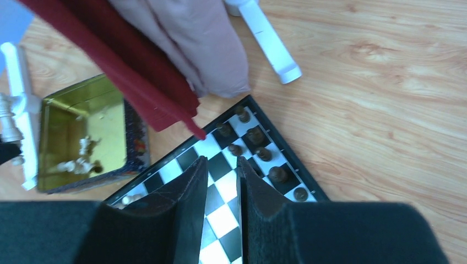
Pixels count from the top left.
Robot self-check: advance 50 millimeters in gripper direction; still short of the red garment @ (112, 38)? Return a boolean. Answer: true
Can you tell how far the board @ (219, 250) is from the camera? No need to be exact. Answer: 296 millimeters
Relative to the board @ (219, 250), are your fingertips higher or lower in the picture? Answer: higher
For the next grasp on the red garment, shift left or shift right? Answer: left
